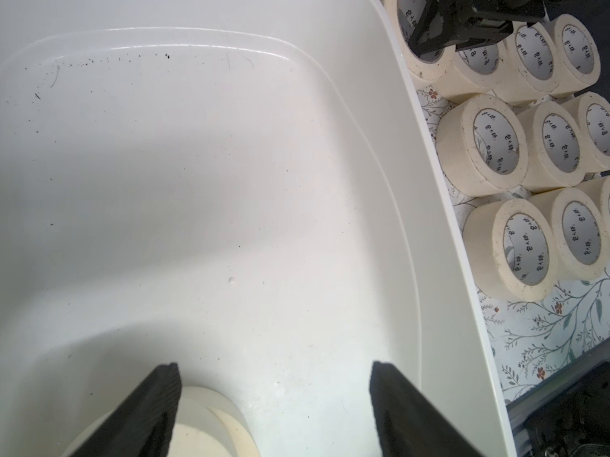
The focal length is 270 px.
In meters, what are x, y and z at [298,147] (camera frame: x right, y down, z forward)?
(-0.008, -0.077, 0.281)

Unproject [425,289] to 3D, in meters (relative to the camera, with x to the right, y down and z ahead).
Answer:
(0.102, 0.049, 0.255)

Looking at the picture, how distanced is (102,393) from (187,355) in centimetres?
6.2

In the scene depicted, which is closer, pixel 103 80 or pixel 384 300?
pixel 103 80

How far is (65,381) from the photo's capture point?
0.176 metres

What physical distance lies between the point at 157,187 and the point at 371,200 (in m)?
0.202

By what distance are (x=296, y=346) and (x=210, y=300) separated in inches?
3.46

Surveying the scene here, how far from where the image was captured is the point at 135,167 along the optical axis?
0.212m

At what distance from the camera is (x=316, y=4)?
24.2 centimetres

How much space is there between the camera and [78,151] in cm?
19.6

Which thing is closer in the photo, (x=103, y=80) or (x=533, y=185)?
(x=103, y=80)

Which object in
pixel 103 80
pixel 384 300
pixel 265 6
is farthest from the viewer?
pixel 384 300

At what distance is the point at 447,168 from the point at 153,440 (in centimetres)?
39.0

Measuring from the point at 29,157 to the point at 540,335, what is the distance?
585mm

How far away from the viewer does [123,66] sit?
217 millimetres

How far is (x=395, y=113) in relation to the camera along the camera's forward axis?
0.808 feet

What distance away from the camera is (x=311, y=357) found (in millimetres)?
256

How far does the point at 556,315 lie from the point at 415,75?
359mm

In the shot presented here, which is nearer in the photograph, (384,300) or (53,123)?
(53,123)

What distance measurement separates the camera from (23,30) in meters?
0.170

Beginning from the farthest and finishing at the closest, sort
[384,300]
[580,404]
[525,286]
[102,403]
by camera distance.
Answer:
[580,404]
[525,286]
[384,300]
[102,403]

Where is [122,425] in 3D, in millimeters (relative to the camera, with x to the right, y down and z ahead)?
(-44, 45, 62)

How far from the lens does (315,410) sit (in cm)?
25.1
